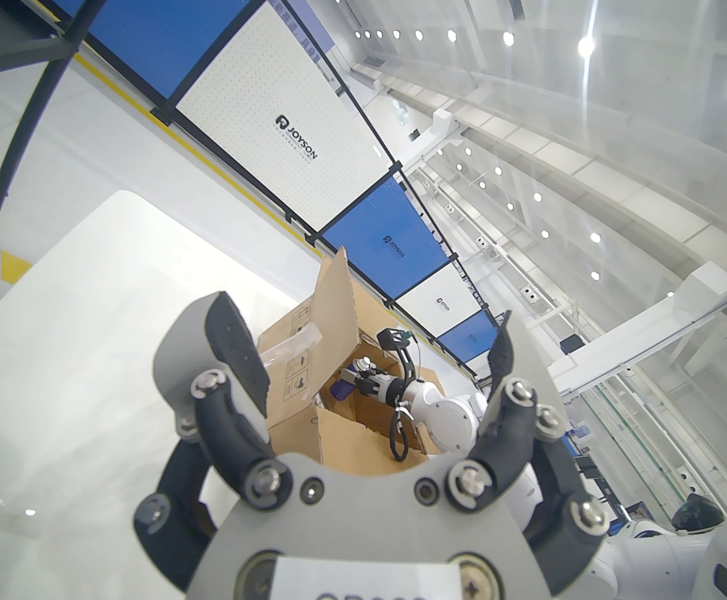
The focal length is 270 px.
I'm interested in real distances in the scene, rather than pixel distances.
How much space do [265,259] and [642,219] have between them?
855.0cm

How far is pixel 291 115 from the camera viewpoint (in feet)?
6.55

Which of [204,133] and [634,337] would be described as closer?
[204,133]

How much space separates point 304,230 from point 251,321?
235.3 centimetres

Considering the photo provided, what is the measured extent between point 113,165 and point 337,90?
161.0cm

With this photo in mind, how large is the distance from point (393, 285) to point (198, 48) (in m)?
2.77

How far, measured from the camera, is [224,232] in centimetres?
163.2

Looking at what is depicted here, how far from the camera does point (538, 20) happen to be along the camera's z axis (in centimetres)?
633.9

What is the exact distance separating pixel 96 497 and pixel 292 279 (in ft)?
6.03

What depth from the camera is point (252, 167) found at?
7.107 ft

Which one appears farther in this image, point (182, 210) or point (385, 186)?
point (385, 186)

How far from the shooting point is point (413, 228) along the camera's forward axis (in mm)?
2992

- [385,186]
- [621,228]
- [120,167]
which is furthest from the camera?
[621,228]

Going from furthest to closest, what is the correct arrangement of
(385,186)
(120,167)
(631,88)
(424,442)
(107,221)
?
1. (631,88)
2. (385,186)
3. (120,167)
4. (424,442)
5. (107,221)

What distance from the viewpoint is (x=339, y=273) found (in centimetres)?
45.1

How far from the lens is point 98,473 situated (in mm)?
257

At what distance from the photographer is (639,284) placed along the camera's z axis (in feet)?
22.57

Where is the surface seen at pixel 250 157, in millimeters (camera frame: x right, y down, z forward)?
(-965, -1133, 2112)

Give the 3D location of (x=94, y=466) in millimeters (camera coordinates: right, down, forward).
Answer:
(-289, 174, 259)

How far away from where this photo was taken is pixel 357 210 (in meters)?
2.70

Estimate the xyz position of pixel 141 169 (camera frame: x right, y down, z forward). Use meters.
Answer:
(-1.172, -0.663, 1.312)

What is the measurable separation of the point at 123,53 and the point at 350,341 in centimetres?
240.5

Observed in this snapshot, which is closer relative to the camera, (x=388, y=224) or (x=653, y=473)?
(x=388, y=224)
